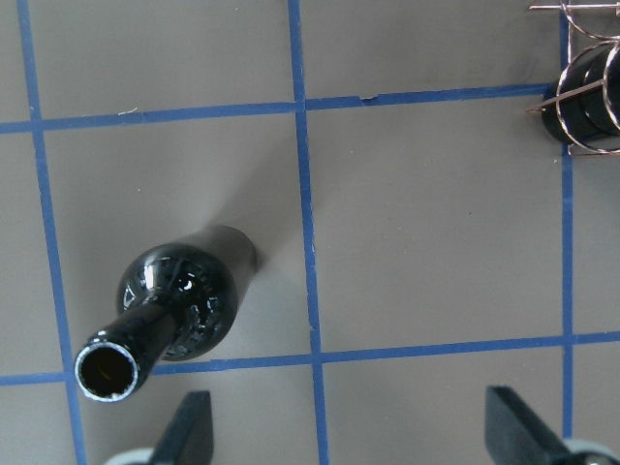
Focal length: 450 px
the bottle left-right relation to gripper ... Left
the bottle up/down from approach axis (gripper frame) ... Up: 1.0 cm
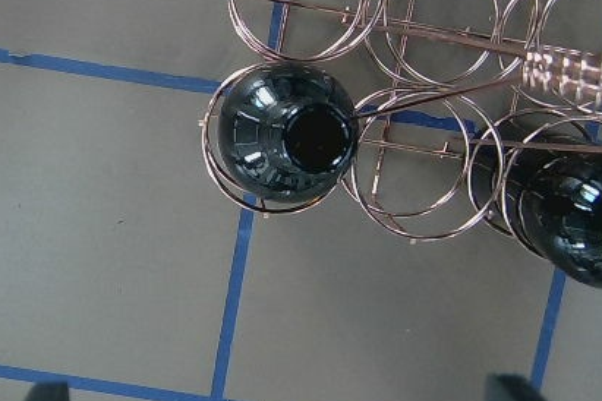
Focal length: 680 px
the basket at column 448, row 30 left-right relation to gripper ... Right
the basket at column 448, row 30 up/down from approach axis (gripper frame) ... Up: 10.8 cm
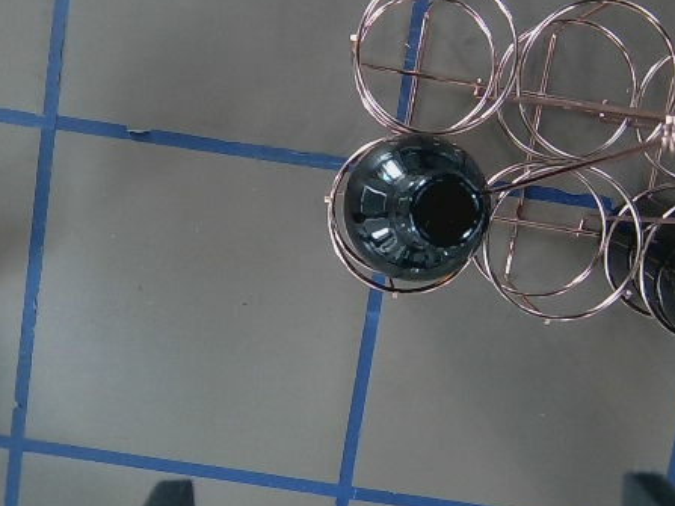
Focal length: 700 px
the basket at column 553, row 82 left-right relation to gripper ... Right
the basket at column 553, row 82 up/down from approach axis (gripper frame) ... Up: 13.2 cm
